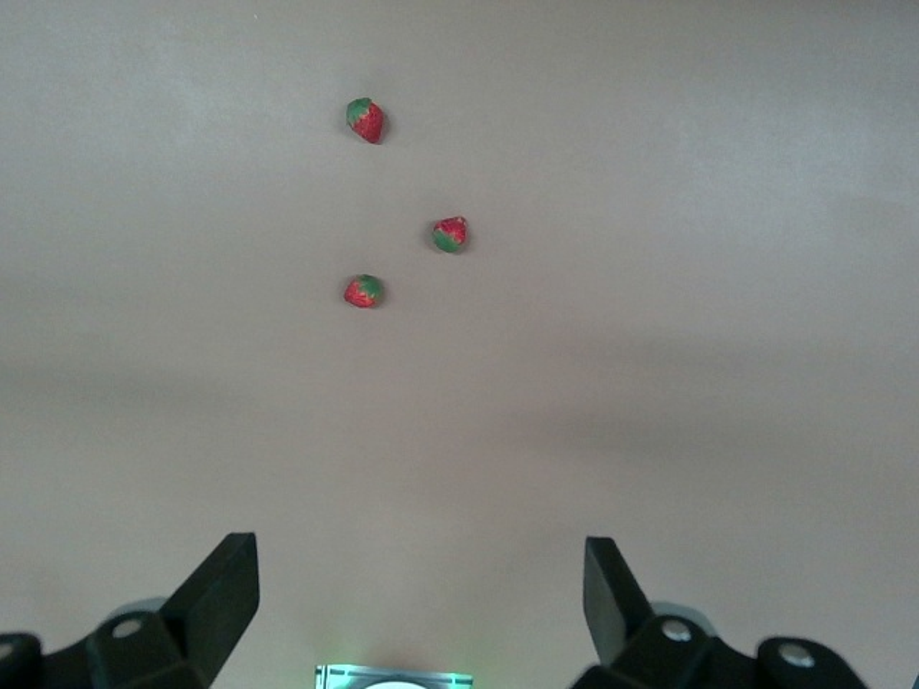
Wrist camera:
Query: For the small red strawberry at pixel x=365, y=115, give the up-or-down offset from the gripper's boresight in the wrist image.
A. 228 millimeters up
B. 228 millimeters down
Result: A. 228 millimeters up
Query: Determine if the end effector, advanced 600 millimeters along its pointing direction, would still be short of the small red strawberry at pixel x=365, y=115.
A. Yes
B. No
Result: B. No
Query: Is the small red strawberry at pixel x=365, y=115 left or right of the robot hand?
A. left
B. right
Result: A. left
